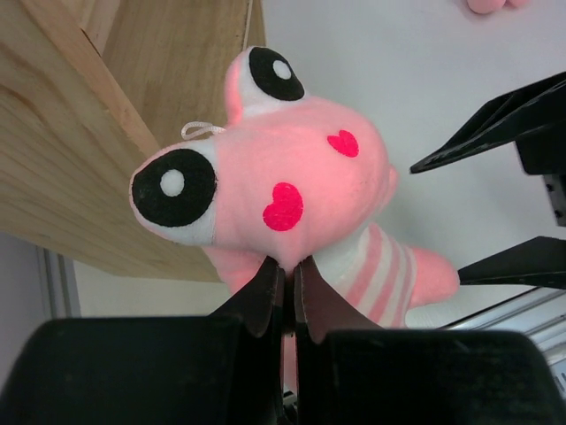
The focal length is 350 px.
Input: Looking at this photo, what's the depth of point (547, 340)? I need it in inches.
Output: The camera is 18.4 in from point (547, 340).
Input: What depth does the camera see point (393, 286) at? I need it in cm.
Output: Looks like 18.6 cm.
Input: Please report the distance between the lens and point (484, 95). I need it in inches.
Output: 24.3 in or so.
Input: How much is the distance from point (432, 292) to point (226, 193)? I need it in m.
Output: approx 0.154 m
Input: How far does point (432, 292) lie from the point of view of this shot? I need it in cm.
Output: Roughly 21.1 cm.
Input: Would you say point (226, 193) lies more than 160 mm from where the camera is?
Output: No
